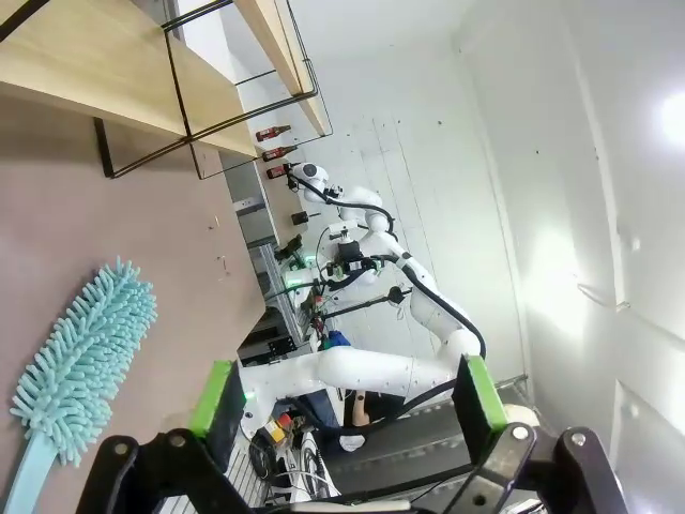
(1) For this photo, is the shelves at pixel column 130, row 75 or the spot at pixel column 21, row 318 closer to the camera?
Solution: The spot at pixel column 21, row 318
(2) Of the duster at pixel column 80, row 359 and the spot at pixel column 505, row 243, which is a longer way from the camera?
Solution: The spot at pixel column 505, row 243
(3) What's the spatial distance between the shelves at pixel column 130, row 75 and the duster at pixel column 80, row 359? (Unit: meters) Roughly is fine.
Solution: Approx. 0.3 m
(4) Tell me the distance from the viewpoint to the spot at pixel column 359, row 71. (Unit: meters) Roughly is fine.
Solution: Approx. 3.5 m
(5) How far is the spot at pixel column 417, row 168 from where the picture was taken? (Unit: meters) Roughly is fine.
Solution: Approx. 3.7 m
